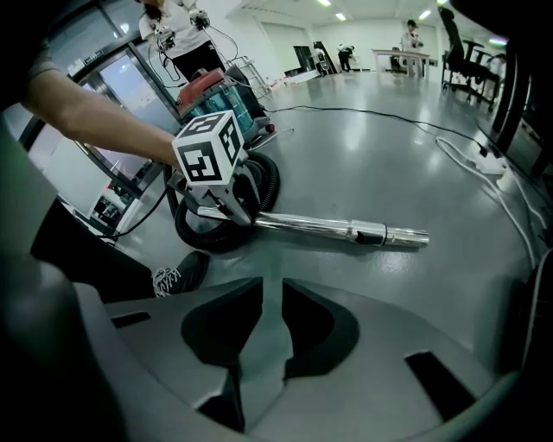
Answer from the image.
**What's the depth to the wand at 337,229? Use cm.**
23.6 cm

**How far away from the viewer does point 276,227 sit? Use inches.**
11.1 in

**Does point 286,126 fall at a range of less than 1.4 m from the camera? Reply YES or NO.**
YES

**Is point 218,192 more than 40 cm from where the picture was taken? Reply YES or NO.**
NO

